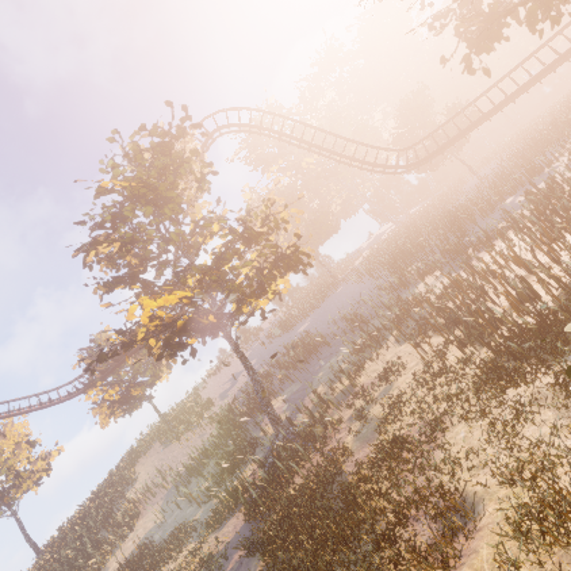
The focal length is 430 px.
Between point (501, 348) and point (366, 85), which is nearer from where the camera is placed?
point (501, 348)

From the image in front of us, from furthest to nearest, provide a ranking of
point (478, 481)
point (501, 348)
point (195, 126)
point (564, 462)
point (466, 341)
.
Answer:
point (195, 126) > point (466, 341) > point (501, 348) > point (478, 481) > point (564, 462)

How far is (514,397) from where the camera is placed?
39.1ft

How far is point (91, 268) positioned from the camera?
20382mm

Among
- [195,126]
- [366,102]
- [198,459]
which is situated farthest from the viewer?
[366,102]

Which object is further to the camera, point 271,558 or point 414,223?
point 414,223

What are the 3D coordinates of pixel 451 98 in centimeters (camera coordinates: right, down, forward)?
(2664, -3104, 7268)

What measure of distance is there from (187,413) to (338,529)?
34.6 m

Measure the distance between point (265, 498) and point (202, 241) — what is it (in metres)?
12.8

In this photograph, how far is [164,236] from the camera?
19.7 meters

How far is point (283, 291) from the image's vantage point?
24256 mm

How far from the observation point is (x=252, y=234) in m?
18.1

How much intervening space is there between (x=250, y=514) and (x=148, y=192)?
44.7 ft

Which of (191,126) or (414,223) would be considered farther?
(414,223)

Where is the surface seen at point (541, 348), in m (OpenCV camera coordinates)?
(6.61, 1.56, 12.55)

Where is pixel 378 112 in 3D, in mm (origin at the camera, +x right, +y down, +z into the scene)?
(12030, -23244, 58066)

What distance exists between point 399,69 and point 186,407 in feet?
191

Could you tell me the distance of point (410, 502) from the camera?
1085 cm

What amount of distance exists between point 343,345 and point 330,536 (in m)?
16.9

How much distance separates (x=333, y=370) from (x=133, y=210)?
12966mm

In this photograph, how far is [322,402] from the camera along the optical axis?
21094mm

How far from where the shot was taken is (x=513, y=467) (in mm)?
10025

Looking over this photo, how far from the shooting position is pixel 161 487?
30.8m
